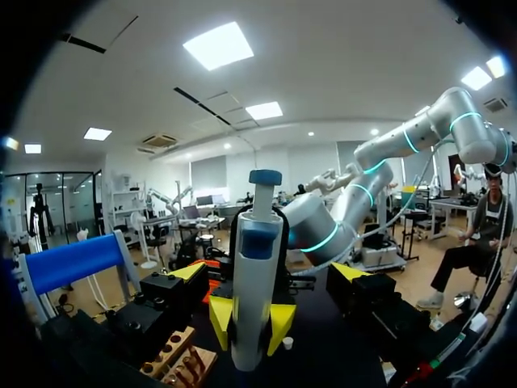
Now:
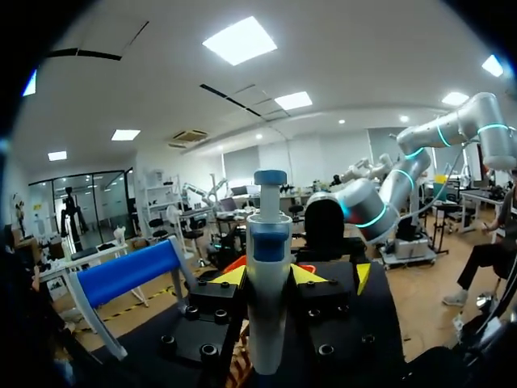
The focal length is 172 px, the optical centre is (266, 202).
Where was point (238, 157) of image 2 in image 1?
[205, 166]
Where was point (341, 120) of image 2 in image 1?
[310, 132]
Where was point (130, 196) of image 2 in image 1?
[97, 201]
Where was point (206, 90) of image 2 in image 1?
[179, 94]
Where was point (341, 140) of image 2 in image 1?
[309, 152]
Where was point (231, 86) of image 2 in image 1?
[204, 92]
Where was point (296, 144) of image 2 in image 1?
[264, 155]
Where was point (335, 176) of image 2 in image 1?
[300, 186]
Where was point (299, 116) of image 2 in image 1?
[268, 127]
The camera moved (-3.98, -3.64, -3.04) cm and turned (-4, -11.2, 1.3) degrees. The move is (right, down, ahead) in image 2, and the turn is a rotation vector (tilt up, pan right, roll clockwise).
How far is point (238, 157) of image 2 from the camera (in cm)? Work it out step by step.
In image 1: (205, 166)
Lens distortion: small
With the camera's turn undone = (205, 166) rotated by (4, 11.2, -1.3) degrees = (239, 156)
Parallax in x = 239 - 238 = 1 px, too small to triangulate
Depth by eye: about 611.9 cm
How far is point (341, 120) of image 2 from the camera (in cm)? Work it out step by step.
In image 1: (310, 132)
Lens distortion: too large to triangulate
Depth by eye: about 364.1 cm
